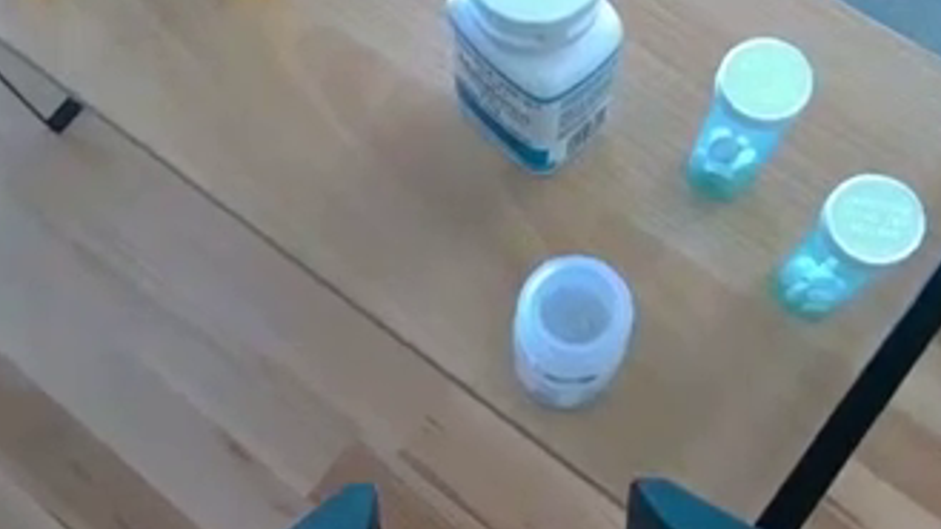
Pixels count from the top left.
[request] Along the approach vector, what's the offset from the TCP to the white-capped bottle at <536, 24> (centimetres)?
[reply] Close to 17.2 cm.
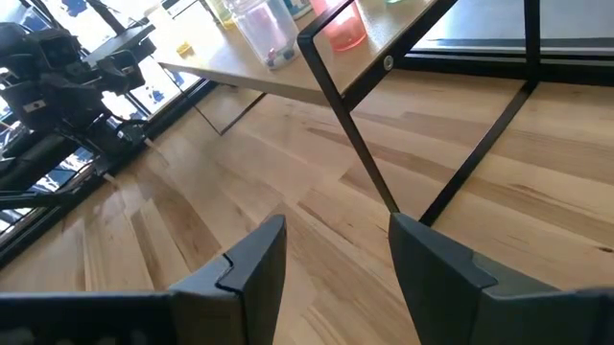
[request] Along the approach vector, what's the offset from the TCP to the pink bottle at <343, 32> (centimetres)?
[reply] Close to 10.3 cm.
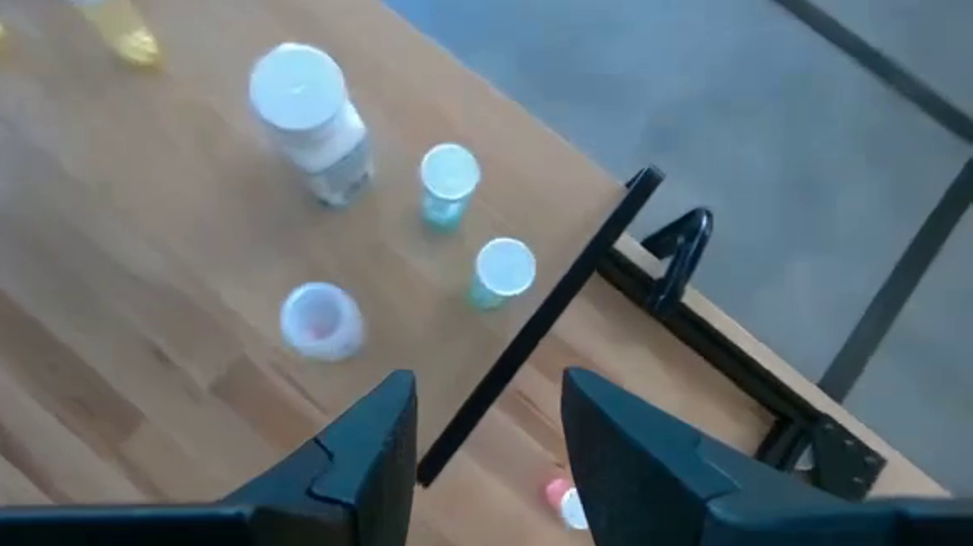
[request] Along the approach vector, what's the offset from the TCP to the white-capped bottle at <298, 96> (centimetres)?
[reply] Close to 14.4 cm.
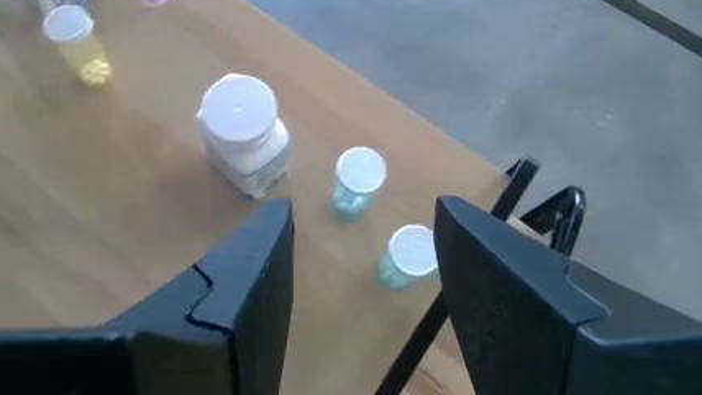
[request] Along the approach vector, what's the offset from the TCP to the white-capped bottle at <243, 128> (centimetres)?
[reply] Close to 15.8 cm.
